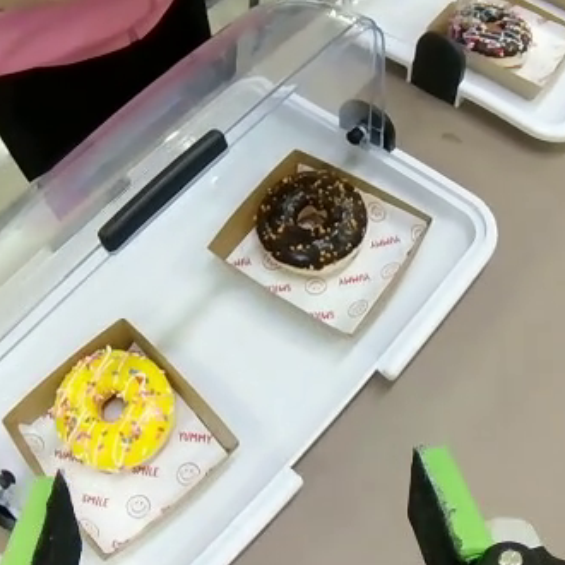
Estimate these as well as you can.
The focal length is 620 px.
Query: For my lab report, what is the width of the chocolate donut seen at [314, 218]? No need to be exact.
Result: Approximately 4 in.
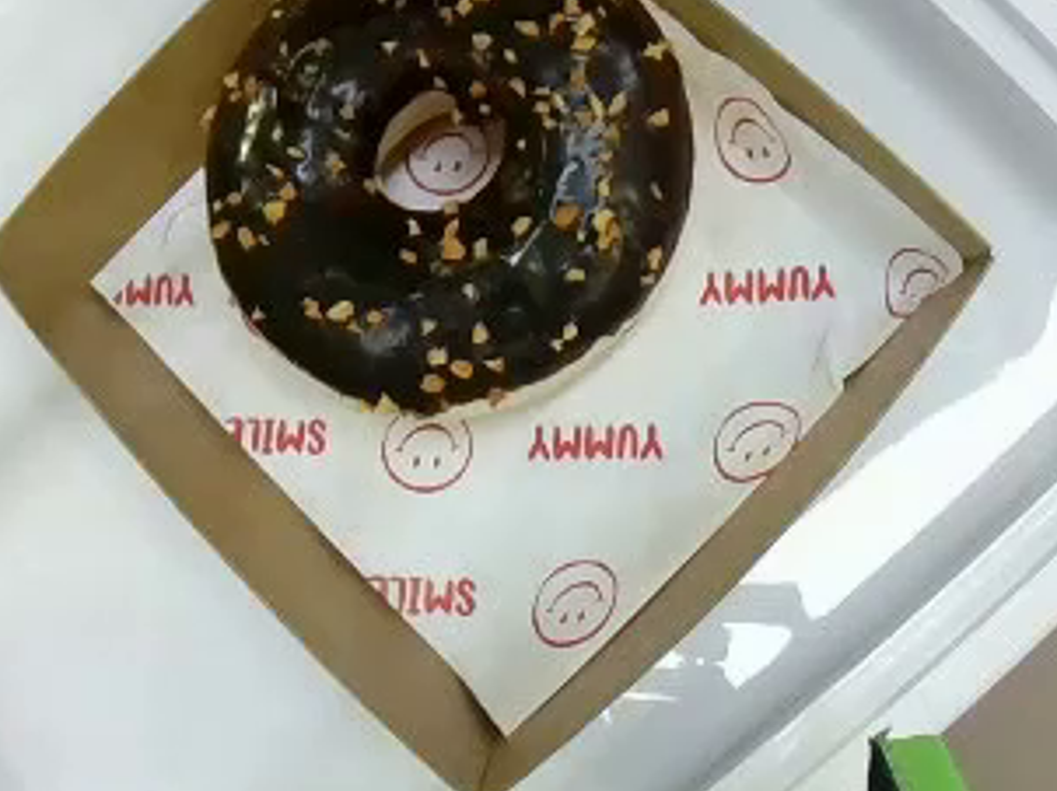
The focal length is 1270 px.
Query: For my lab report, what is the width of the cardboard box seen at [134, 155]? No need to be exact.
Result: Approximately 6 in.
